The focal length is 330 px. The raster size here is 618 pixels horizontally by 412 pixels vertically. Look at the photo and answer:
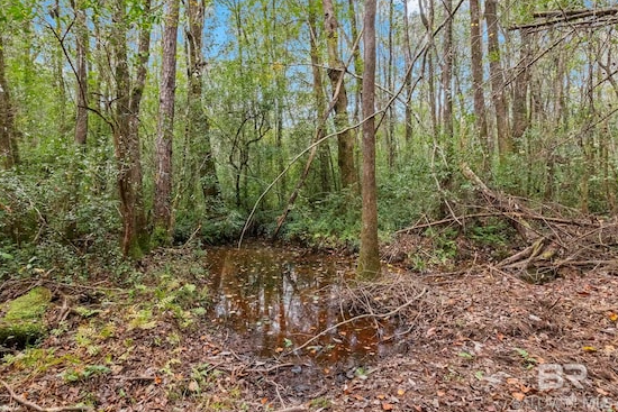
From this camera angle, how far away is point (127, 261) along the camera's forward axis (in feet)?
18.8

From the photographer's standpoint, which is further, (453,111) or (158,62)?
(158,62)

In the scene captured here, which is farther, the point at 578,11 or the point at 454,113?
the point at 454,113

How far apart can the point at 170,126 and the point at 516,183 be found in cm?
808

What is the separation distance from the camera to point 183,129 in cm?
885

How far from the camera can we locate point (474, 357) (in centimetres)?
338

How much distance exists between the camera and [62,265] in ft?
16.4

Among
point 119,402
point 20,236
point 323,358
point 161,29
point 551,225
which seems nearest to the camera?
point 119,402

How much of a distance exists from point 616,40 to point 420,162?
414 centimetres

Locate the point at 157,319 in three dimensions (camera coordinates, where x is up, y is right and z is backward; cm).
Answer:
(-144, -193, -417)

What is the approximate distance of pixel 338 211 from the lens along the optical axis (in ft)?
33.1

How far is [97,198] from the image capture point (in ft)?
18.2

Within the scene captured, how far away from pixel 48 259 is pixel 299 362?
4.12 meters

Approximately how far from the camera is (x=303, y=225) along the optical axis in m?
10.1

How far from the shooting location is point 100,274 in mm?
5310

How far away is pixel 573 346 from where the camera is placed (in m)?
3.41

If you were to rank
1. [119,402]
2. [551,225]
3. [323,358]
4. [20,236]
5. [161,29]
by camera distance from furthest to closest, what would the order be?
[161,29]
[551,225]
[20,236]
[323,358]
[119,402]

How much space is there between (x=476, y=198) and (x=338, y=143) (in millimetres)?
4323

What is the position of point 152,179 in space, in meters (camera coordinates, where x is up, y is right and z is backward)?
(0.70, -4.08, -8.39)

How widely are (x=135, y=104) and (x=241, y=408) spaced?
224 inches

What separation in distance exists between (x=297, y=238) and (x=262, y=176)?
3118mm

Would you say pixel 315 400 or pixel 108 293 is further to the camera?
pixel 108 293

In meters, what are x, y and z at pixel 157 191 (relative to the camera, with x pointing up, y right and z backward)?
(0.33, -3.36, -7.17)
